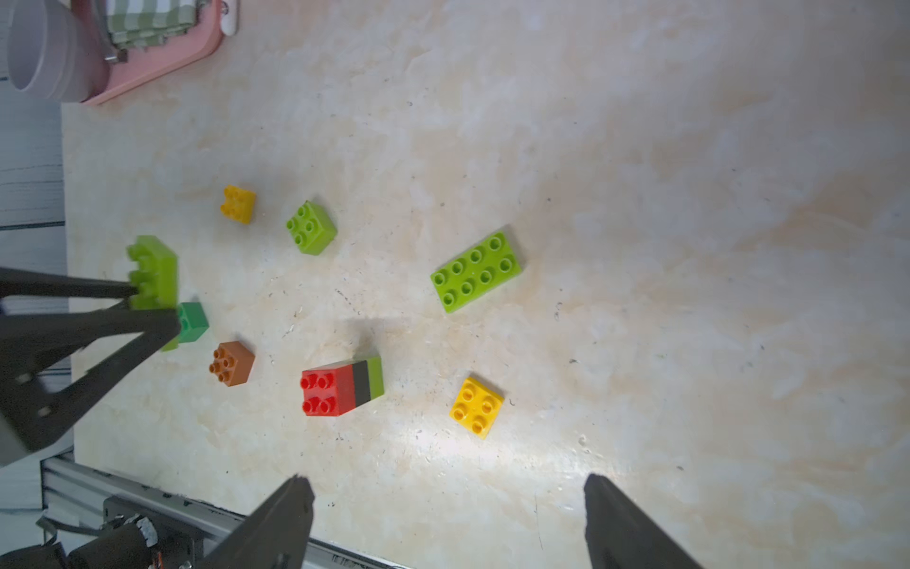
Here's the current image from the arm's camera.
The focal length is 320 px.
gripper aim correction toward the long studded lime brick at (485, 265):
2.4 centimeters to the right; 0.7 centimeters up
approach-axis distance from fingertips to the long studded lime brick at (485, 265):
15.5 centimeters
